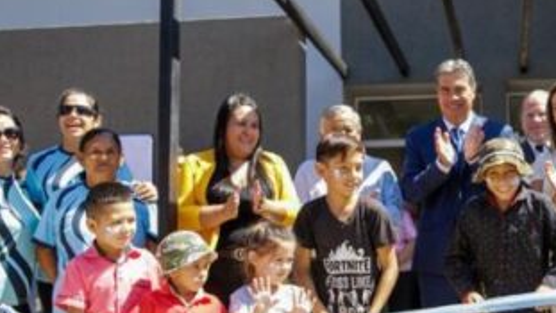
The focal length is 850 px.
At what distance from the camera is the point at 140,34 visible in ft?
28.5

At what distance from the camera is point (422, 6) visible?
9.66 meters

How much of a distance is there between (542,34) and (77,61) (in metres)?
4.90

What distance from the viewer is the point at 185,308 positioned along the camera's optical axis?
364 cm

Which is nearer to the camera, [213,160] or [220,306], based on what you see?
[220,306]

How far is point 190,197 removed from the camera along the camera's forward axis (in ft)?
15.2

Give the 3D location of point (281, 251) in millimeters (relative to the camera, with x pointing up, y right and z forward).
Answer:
(-403, 18, 3640)

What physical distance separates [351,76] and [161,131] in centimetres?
550

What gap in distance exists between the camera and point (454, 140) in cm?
447

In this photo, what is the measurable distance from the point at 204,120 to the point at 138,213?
387cm

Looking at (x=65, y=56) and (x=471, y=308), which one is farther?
(x=65, y=56)

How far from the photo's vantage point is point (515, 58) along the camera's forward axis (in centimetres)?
930

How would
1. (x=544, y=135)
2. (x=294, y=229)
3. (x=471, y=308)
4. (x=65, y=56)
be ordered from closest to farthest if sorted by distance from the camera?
(x=471, y=308) → (x=294, y=229) → (x=544, y=135) → (x=65, y=56)

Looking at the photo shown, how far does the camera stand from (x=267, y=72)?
823 cm

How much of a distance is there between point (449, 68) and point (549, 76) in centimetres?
527

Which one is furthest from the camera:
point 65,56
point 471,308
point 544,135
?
point 65,56

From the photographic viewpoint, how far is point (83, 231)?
4.36 m

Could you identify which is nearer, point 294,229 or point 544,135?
point 294,229

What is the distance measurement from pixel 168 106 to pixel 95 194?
85 centimetres

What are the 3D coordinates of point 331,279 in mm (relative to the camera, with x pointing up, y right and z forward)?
(-559, 242, 3844)

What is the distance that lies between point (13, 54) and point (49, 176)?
4.66 m

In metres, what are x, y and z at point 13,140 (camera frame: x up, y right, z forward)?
(0.07, -1.31, 4.58)

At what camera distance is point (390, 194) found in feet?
16.3
